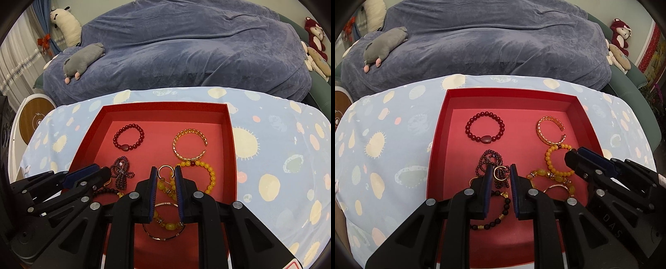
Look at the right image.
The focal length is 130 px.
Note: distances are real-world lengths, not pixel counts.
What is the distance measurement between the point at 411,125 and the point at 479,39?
2.053 feet

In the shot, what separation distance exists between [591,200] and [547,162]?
125 mm

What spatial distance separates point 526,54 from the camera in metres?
0.61

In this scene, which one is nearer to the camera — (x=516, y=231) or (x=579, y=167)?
(x=579, y=167)

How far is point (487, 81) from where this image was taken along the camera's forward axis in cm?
27.8

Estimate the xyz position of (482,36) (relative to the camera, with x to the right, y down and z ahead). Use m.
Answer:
(-0.108, -0.566, 0.574)

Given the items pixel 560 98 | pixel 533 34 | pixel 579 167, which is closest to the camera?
pixel 579 167

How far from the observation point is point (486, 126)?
214 mm

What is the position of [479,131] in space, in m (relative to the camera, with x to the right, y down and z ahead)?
(-0.035, -0.005, 0.207)

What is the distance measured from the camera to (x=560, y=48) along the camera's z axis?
638 millimetres

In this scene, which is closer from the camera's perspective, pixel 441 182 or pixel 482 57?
pixel 441 182

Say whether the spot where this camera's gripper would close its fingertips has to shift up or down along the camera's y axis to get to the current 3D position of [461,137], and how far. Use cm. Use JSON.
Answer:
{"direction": "up", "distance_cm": 2.9}

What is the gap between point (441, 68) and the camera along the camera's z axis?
1.877ft

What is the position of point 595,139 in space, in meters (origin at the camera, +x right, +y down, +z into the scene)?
(0.155, 0.008, 0.167)

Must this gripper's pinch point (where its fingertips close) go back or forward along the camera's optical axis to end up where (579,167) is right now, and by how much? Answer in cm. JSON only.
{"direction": "back", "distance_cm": 3.0}

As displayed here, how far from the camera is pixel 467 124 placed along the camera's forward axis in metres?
0.21

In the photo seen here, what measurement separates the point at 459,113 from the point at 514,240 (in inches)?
8.85

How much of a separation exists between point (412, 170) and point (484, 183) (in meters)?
0.15

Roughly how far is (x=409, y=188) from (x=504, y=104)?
21.5cm

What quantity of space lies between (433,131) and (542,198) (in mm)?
198

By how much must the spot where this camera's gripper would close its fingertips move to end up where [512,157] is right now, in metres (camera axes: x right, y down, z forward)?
(0.018, 0.001, 0.059)

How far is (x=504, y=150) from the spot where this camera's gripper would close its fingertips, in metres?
0.07

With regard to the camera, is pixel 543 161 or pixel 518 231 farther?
pixel 543 161

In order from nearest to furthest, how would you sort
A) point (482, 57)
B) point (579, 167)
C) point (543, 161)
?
1. point (579, 167)
2. point (543, 161)
3. point (482, 57)

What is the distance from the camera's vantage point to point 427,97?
239 mm

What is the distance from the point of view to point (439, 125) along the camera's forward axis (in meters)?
0.16

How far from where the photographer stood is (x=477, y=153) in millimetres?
187
